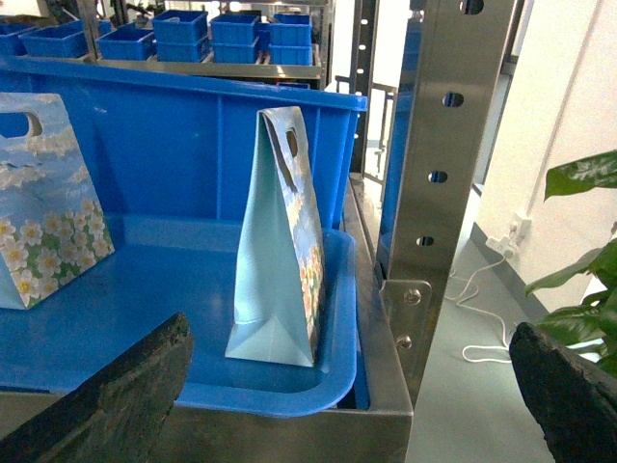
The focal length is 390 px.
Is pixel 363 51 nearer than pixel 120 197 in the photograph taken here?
No

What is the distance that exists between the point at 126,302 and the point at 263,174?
18.5 cm

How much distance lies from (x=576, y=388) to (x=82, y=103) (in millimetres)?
450

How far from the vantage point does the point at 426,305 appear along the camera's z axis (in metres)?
0.315

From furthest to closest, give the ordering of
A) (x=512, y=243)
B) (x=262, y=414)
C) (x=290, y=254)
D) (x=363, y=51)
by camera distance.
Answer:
1. (x=512, y=243)
2. (x=363, y=51)
3. (x=290, y=254)
4. (x=262, y=414)

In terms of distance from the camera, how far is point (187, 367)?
98 mm

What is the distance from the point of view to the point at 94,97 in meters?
0.381

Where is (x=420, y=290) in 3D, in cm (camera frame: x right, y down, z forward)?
(8.3, 4.2, 30.8)

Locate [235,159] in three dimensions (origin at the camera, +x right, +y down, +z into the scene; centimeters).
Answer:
(-8.6, -8.3, 40.9)

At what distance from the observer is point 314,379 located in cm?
25.4

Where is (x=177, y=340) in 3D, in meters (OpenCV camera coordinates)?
(-0.032, 0.024, 0.090)

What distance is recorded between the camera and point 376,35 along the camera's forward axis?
0.785 meters

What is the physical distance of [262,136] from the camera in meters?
0.213

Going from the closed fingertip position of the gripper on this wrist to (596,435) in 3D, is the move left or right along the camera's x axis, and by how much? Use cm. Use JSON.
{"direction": "right", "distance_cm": 4.3}

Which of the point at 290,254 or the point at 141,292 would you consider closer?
the point at 290,254

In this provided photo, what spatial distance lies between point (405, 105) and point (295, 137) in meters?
0.078

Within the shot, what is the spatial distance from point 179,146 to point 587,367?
39.9 cm

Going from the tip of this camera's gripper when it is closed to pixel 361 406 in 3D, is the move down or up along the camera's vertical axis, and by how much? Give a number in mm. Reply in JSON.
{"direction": "down", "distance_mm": 76}

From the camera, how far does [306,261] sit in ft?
0.852

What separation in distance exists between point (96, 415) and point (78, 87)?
0.409 metres

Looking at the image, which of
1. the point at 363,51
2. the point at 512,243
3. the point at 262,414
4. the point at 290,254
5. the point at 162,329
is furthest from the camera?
the point at 512,243

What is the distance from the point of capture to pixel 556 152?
140.5cm

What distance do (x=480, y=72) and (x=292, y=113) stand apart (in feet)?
0.407

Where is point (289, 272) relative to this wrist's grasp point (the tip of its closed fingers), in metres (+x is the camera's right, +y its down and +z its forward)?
(-0.026, -0.001, 0.142)

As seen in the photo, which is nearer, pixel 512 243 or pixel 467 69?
pixel 467 69

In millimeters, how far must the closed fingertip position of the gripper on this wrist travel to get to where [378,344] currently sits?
174

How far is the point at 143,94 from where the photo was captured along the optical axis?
14.95 inches
